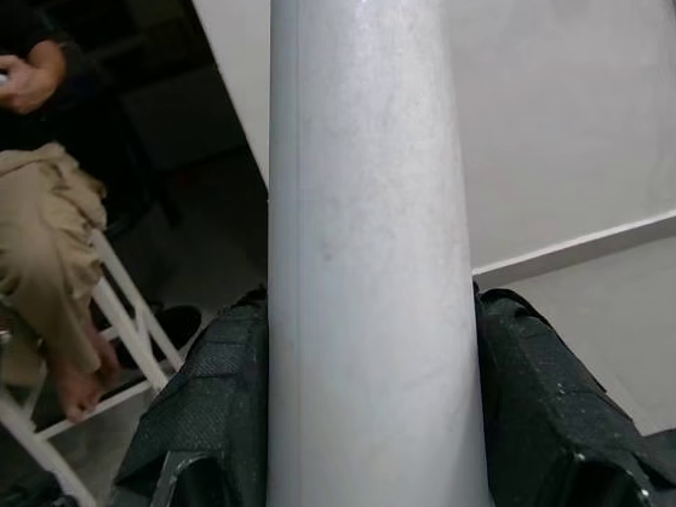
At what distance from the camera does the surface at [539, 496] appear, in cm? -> 6.2 centimeters
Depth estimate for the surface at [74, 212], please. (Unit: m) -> 0.974 meters
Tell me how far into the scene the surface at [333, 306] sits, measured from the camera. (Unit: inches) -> 2.9 inches
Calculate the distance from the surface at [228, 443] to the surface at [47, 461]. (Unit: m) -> 1.485 meters
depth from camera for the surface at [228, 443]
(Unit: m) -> 0.060 meters
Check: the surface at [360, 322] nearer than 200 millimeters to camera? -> yep
